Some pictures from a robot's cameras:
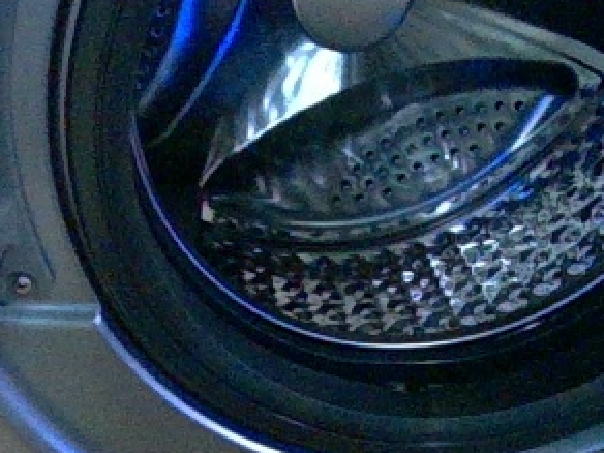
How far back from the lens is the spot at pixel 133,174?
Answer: The camera sees the spot at pixel 133,174 at a depth of 38.4 cm.
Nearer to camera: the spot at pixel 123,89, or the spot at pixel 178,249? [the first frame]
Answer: Between the spot at pixel 123,89 and the spot at pixel 178,249, the one closer to the camera is the spot at pixel 123,89.
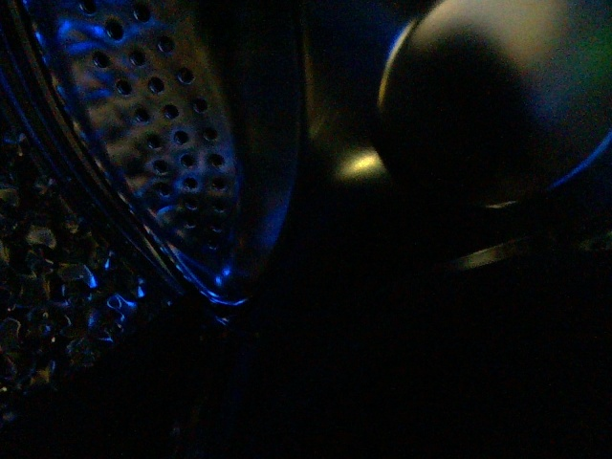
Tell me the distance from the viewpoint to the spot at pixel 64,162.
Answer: The spot at pixel 64,162 lies at roughly 23.2 cm from the camera.
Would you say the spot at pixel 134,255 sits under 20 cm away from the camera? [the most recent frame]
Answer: No
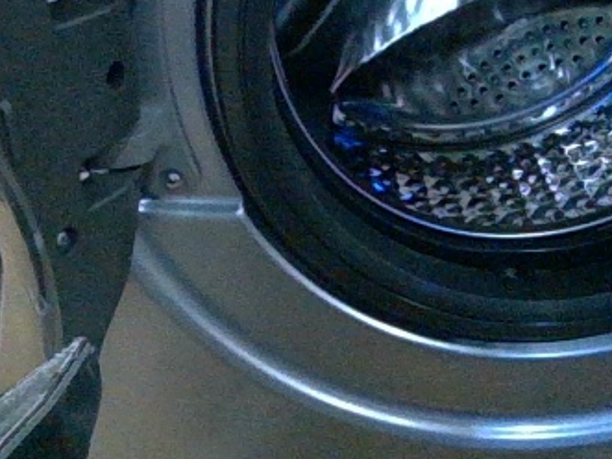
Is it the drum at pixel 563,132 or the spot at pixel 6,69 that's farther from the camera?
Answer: Of the drum at pixel 563,132 and the spot at pixel 6,69, the one farther from the camera is the drum at pixel 563,132.
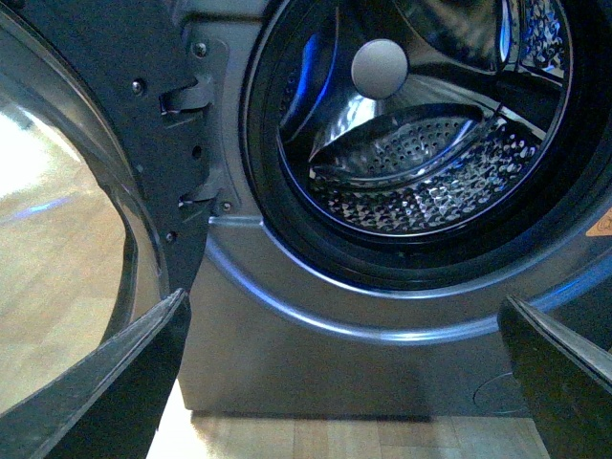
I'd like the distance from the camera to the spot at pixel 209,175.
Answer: Along the camera's viewing axis, the spot at pixel 209,175 is 36.4 cm out.
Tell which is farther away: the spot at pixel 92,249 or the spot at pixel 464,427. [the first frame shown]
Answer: Of the two, the spot at pixel 92,249 and the spot at pixel 464,427, the farther is the spot at pixel 464,427.
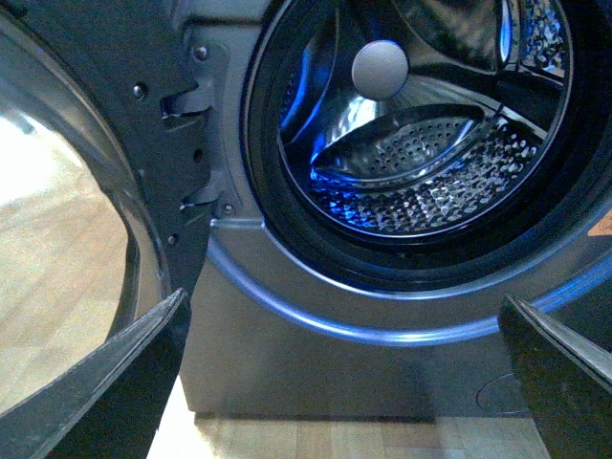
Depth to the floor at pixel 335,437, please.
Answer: The depth of the floor at pixel 335,437 is 61.1 cm.
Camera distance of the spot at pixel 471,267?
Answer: From the lens, the spot at pixel 471,267 is about 46.8 cm away.
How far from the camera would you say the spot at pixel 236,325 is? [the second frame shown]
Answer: Relative to the camera, the spot at pixel 236,325 sits at a depth of 29.3 cm.
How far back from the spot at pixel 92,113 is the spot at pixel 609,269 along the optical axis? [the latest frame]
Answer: The spot at pixel 609,269 is more remote from the camera than the spot at pixel 92,113 by 21.9 cm.
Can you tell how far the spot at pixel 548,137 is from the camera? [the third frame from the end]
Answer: The scene depth at the spot at pixel 548,137 is 64.2 cm.
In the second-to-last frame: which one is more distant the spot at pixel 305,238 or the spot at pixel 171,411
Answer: Comparing how far the spot at pixel 305,238 and the spot at pixel 171,411 are from the camera, the farther is the spot at pixel 171,411.
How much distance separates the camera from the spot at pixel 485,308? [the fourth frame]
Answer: The estimated depth of the spot at pixel 485,308 from the camera is 48.9 cm.
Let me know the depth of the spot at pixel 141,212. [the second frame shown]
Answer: In camera coordinates, the spot at pixel 141,212 has a depth of 26.2 cm.
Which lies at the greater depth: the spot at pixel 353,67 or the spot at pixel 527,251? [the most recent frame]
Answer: For the spot at pixel 353,67 versus the spot at pixel 527,251, the deeper object is the spot at pixel 353,67.
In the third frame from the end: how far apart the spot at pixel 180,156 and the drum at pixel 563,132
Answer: From the spot at pixel 180,156 to the drum at pixel 563,132 it is 38.2 cm.
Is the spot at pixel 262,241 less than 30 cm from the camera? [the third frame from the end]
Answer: No
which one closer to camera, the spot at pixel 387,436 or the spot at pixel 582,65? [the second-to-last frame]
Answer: Measured from the camera, the closer of the spot at pixel 387,436 and the spot at pixel 582,65 is the spot at pixel 582,65.
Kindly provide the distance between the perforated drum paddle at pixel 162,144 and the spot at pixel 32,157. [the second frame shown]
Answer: Straight-line distance, the perforated drum paddle at pixel 162,144 to the spot at pixel 32,157: 7.4 cm.
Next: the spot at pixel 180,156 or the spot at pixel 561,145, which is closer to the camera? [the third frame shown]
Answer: Measured from the camera, the closer of the spot at pixel 180,156 and the spot at pixel 561,145 is the spot at pixel 180,156.
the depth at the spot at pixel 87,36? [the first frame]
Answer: From the lens, the spot at pixel 87,36 is about 34.4 cm away.
